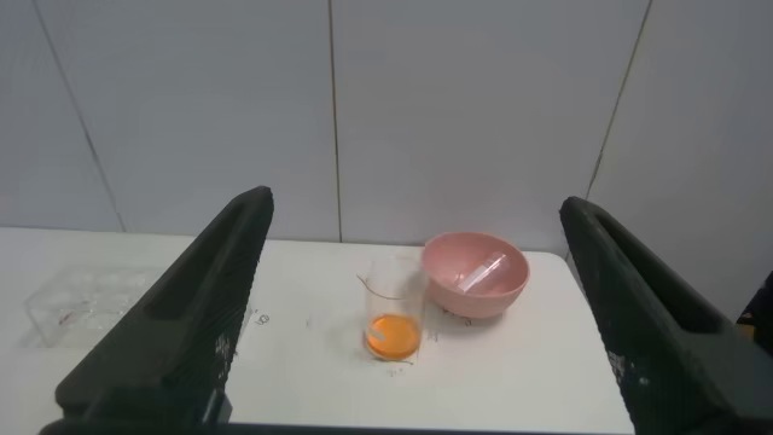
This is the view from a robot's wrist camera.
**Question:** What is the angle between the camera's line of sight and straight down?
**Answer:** 58 deg

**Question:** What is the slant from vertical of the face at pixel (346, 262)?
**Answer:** 90 deg

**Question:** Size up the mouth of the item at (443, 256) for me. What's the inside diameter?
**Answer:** 0.141 m

